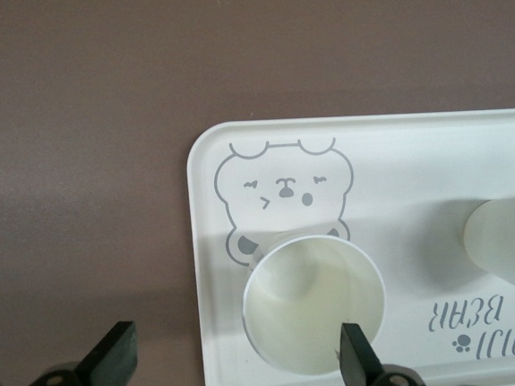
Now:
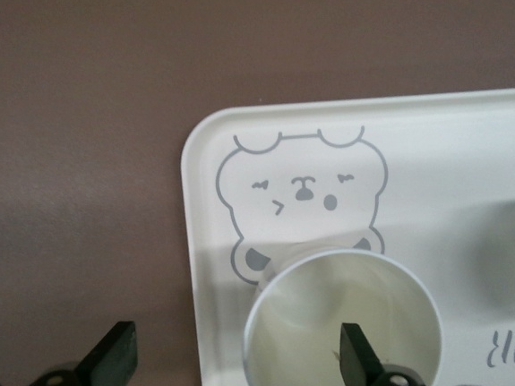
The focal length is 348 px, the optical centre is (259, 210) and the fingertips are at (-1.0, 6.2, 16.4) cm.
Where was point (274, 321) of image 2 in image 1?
[261, 295]
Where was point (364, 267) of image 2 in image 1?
[333, 250]
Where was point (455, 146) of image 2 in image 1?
[407, 155]
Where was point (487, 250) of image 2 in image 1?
[430, 238]
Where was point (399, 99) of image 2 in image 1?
[364, 117]
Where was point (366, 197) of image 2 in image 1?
[336, 195]
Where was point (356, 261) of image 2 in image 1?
[327, 245]
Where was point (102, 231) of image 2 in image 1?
[118, 221]
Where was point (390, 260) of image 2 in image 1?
[353, 245]
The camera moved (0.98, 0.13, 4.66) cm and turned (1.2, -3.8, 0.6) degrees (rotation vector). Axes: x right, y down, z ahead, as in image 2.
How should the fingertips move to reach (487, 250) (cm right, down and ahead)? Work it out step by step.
In image 1: (430, 238)
Lens distortion: small
With the camera's turn undone = (430, 238) rotated by (-1.2, 3.8, -0.6) degrees = (460, 245)
Parallax in x = 460 - 487 = -27 px
Pixels from centre = 460 - 259 = 201 px
Depth = (focal length * move right - pixels from centre * move ahead) / parallax = (348 * 0.98 - 201 * 4.66) / (-27) = (341.04 - 936.66) / (-27) = -595.62 / (-27) = 22.1 cm
Right of the camera = (x - centre x) * depth / focal length = (487 - 259) * 22.1 / 348 = 14.5 cm
Down from the camera = (y - centre y) * depth / focal length = (250 - 210) * 22.1 / 348 = 2.5 cm
Offset = (right, down, depth) - fingertips = (14.5, 2.5, 22.1) - (-1.0, 6.2, 16.4) = (15.5, -3.7, 5.7) cm
Between the fingers? no
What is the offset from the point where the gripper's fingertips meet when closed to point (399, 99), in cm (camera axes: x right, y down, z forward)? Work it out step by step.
In image 1: (364, 117)
Lens distortion: small
With the camera's turn undone = (364, 117) rotated by (-1.2, 3.8, -0.6) degrees = (388, 122)
Parallax in y = 122 - 99 = 23 px
Pixels from centre = 122 - 210 = -88 px
Depth = (focal length * move down - pixels from centre * move ahead) / parallax = (348 * 0.13 - (-88) * 4.66) / 23 = (45.24 - (-410.08)) / 23 = 455.32 / 23 = 19.8 cm
Right of the camera = (x - centre x) * depth / focal length = (399 - 259) * 19.8 / 348 = 8.0 cm
Down from the camera = (y - centre y) * depth / focal length = (99 - 210) * 19.8 / 348 = -6.3 cm
Offset = (right, down, depth) - fingertips = (8.0, -6.3, 19.8) - (-1.0, 6.2, 16.4) = (9.0, -12.5, 3.4) cm
Between the fingers? no
